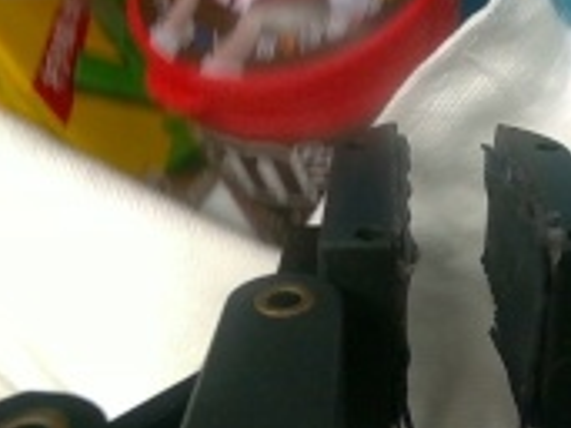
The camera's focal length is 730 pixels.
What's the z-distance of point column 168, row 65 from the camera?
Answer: Looks like 13.1 centimeters.
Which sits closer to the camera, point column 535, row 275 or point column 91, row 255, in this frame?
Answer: Point column 535, row 275, by the look of it.
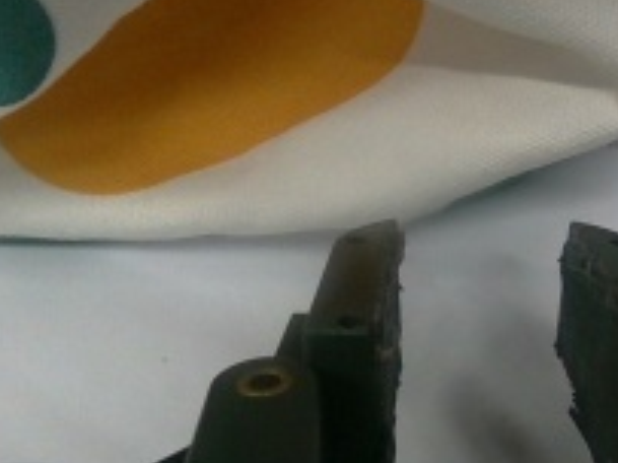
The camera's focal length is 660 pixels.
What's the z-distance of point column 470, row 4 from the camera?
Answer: Looks like 11.1 centimeters.
